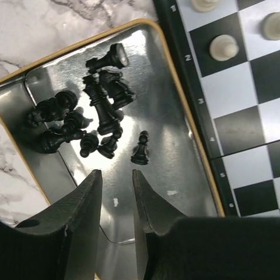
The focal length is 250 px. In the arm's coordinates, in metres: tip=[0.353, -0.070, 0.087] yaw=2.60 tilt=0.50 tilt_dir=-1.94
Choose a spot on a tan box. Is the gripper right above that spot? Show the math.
Tan box: pixel (165, 158)
Going straight down, the gripper lands at: (127, 135)
Offset right in the picture ≈ 0.032 m
Offset up in the picture ≈ -0.019 m
Picture right, in the arm's axes = (cos(yaw), sin(yaw)) = (cos(2.60), sin(2.60)) = (-0.857, 0.516)
Picture up, in the arm's axes = (-sin(yaw), cos(yaw)) = (-0.516, -0.857)
Move = offset right · picture right + offset up · picture up = 0.032 · (-0.857, 0.516) + (-0.019) · (-0.516, -0.857) = (-0.018, 0.033) m
Target = tip + move = (0.353, -0.070) + (-0.018, 0.033) = (0.335, -0.037) m
Length of the move = √((-0.018)² + 0.033²) = 0.038 m
Lined up (within 0.02 m)? 0.038 ≥ 0.02, so no
